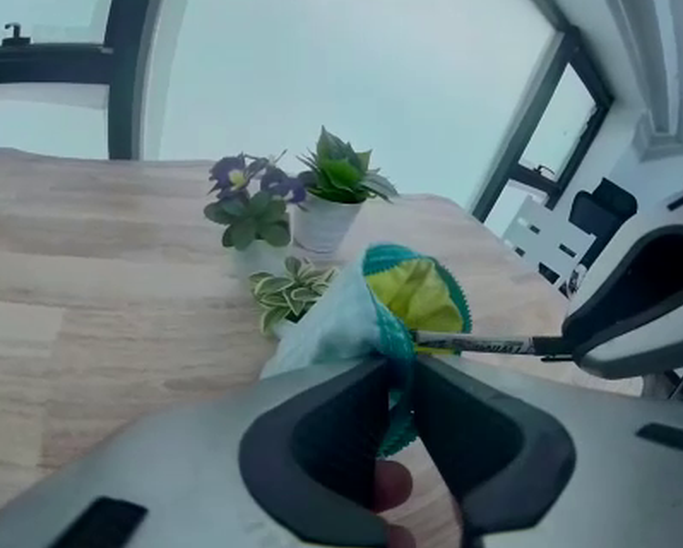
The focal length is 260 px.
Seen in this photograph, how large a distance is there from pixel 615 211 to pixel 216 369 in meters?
1.93

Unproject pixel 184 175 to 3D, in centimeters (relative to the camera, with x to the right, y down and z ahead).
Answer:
(-31.4, -17.9, 45.7)

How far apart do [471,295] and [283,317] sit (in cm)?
33.8

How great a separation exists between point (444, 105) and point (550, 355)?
1.15 metres

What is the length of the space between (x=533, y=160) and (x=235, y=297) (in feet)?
5.91

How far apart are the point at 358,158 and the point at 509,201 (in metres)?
1.52

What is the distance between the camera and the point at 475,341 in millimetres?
134

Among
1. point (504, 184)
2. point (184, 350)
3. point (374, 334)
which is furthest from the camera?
point (504, 184)

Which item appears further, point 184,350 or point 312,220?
point 312,220

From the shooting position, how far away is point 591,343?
9.4 cm

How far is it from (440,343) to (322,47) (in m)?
0.93

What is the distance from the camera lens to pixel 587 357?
94mm

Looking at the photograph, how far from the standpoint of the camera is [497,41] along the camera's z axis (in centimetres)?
71.2

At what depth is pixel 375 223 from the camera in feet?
1.73

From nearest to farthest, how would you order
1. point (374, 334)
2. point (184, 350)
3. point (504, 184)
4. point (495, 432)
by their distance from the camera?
point (495, 432) < point (374, 334) < point (184, 350) < point (504, 184)

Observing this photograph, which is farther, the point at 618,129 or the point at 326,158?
the point at 618,129

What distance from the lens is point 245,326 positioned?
0.910ft

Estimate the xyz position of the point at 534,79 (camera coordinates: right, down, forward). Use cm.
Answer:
(97.6, -100.0, 85.4)

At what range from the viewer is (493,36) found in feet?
2.28

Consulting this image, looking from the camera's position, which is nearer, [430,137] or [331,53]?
[331,53]

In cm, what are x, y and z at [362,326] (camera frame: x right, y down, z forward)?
(0.9, 2.4, 11.7)

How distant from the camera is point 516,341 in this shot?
0.12 meters

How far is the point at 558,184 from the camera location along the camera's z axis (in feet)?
4.84
